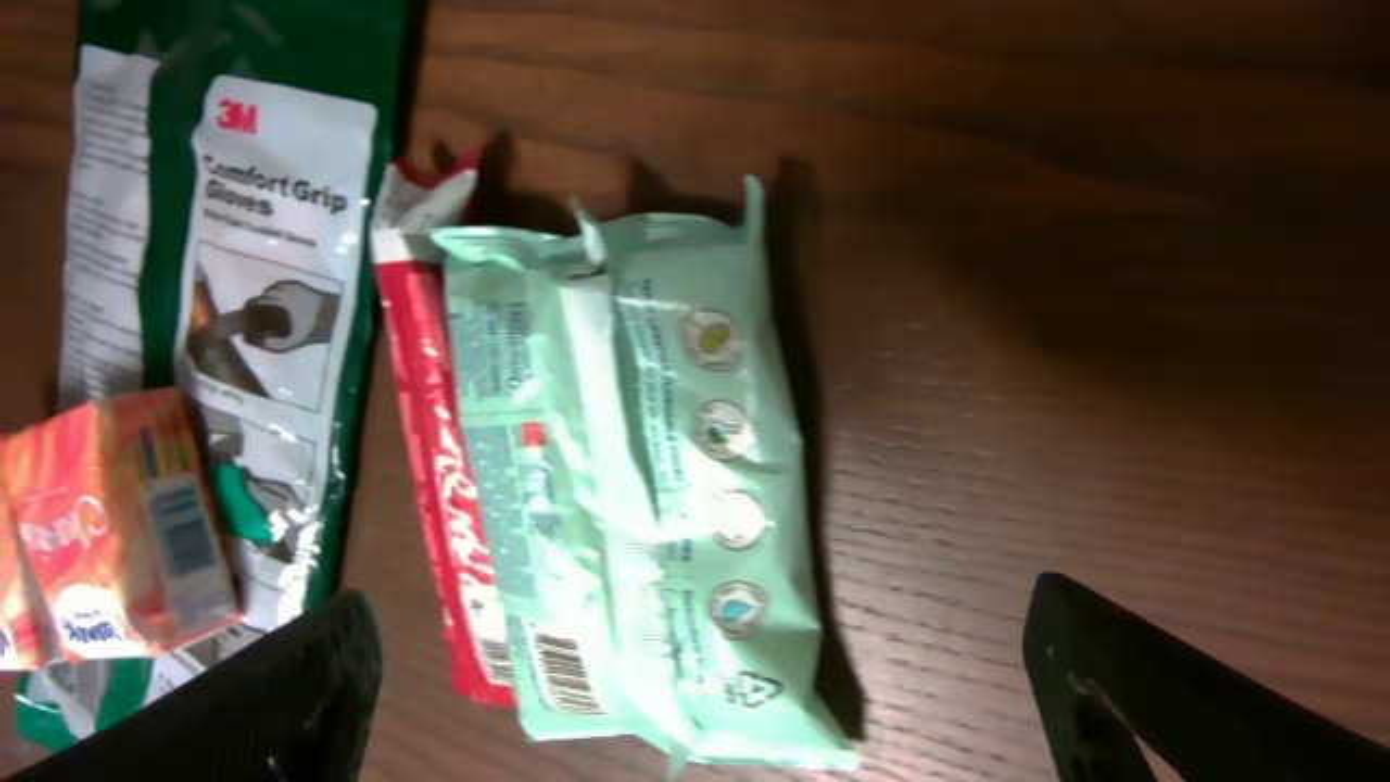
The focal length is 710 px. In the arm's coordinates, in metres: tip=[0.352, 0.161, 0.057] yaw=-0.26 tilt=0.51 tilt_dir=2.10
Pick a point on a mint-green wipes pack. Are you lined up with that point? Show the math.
Mint-green wipes pack: at (676, 500)
Where the gripper would land: (785, 543)
Offset right in the image: about -0.022 m
Offset up in the image: about 0.009 m
Image right, in the arm's axes = (cos(yaw), sin(yaw)) = (cos(-0.26), sin(-0.26)) = (0.966, -0.257)
Image up, in the arm's axes = (-sin(yaw), cos(yaw)) = (0.257, 0.966)
Move = offset right * image right + offset up * image up = -0.022 * (0.966, -0.257) + 0.009 * (0.257, 0.966) = (-0.019, 0.014) m
New position = tip + move = (0.352, 0.161) + (-0.019, 0.014) = (0.333, 0.175) m
Length of the move = sqrt((-0.019)^2 + 0.014^2) = 0.024 m
Lined up (within 0.02 m)? 0.024 >= 0.02, so no
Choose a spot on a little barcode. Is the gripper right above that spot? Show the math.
Little barcode: at (561, 667)
Where the gripper would land: (785, 543)
Offset right in the image: about -0.051 m
Offset up in the image: about -0.034 m
Image right, in the arm's axes = (cos(yaw), sin(yaw)) = (cos(-0.26), sin(-0.26)) = (0.966, -0.257)
Image up, in the arm's axes = (-sin(yaw), cos(yaw)) = (0.257, 0.966)
Move = offset right * image right + offset up * image up = -0.051 * (0.966, -0.257) + (-0.034) * (0.257, 0.966) = (-0.058, -0.020) m
New position = tip + move = (0.352, 0.161) + (-0.058, -0.020) = (0.294, 0.141) m
Length of the move = sqrt((-0.058)^2 + (-0.020)^2) = 0.061 m
Lined up (within 0.02 m)? 0.061 >= 0.02, so no
